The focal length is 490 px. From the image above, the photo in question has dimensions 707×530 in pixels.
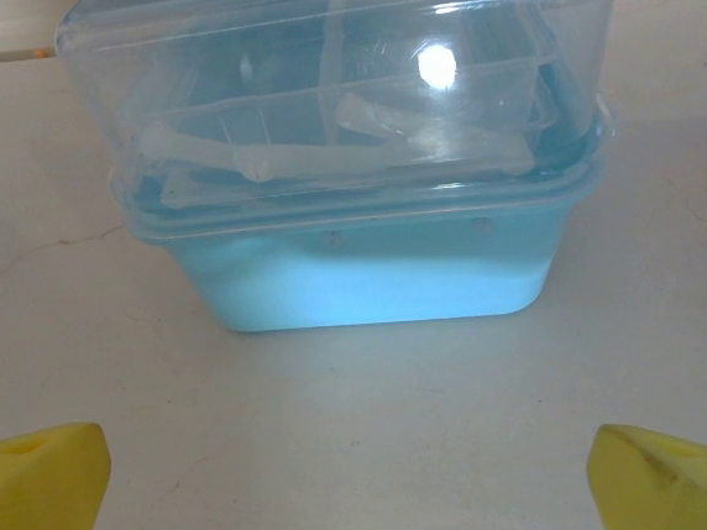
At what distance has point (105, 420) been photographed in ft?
0.608

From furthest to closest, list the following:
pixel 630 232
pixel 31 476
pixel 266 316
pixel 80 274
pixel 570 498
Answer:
pixel 80 274
pixel 630 232
pixel 266 316
pixel 570 498
pixel 31 476

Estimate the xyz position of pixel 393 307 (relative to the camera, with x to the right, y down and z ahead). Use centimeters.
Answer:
(1.5, 1.6, 18.5)

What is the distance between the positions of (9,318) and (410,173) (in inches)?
8.31

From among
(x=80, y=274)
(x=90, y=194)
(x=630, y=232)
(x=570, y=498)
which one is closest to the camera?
(x=570, y=498)

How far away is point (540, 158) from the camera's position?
14.3 cm

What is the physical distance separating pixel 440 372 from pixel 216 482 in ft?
0.292

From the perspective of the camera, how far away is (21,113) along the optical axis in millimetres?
373

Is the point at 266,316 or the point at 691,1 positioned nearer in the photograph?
the point at 266,316

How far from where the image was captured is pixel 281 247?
155 millimetres

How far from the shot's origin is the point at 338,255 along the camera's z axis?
15.9 centimetres

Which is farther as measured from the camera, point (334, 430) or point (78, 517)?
point (334, 430)

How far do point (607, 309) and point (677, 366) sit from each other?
0.030 m

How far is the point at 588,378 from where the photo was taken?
17.2 cm

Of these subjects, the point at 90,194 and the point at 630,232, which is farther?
the point at 90,194

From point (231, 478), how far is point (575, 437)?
0.117 meters

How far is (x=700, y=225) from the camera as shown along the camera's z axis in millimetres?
210

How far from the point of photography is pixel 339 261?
162 millimetres

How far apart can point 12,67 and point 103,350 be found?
1.217 ft

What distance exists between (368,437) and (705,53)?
30.5 cm

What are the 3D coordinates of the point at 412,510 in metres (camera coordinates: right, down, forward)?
(0.019, 0.078, 0.151)

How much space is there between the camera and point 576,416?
16.4 cm

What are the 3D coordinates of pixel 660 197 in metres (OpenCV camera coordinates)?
(0.140, -0.031, 0.224)
